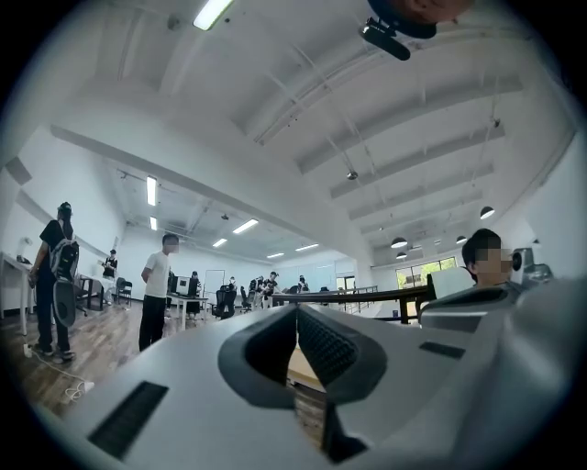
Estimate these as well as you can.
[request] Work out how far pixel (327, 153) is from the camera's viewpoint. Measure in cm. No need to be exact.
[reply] Estimated at 250 centimetres.
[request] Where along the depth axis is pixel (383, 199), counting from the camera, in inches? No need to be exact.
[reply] It's 140 inches away.
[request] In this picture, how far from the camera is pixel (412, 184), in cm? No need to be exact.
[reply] It's about 302 centimetres away.
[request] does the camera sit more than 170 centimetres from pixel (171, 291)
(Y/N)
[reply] Y.
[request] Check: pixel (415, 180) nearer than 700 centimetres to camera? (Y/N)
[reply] Y.
